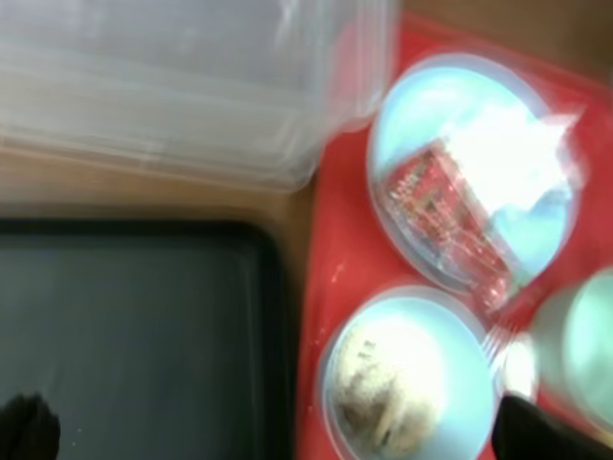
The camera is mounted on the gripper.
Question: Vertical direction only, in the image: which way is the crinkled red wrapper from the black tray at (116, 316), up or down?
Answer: Up

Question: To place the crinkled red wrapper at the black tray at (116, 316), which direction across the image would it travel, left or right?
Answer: Left

